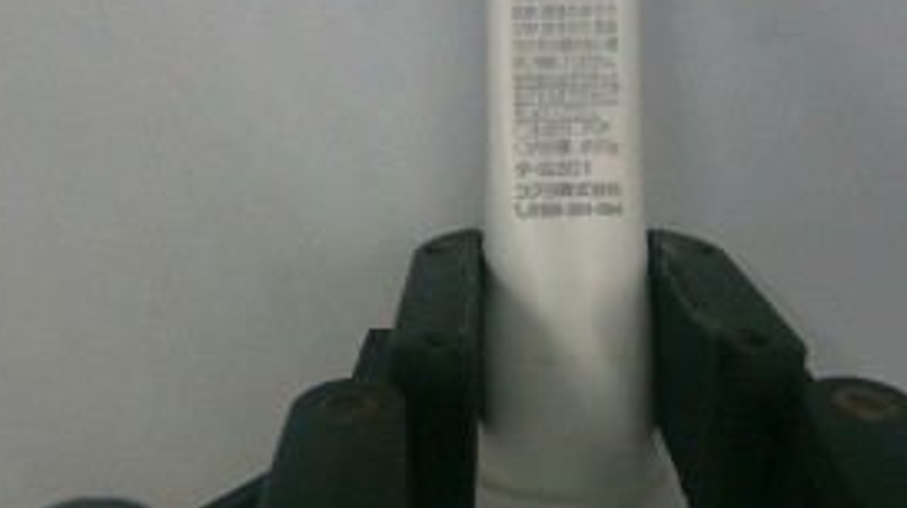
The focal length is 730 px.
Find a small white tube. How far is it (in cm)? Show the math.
Pixel: (569, 423)
Edge pixels: (490, 182), (639, 182)
Apparent span = 639 - 490 = 149 px
Real span ~ 1.8 cm
Depth = focal length * real span / apparent span = 730 * 1.8 / 149 = 8.8 cm
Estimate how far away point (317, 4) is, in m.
0.112
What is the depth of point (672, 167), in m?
0.111
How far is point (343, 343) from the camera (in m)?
0.113
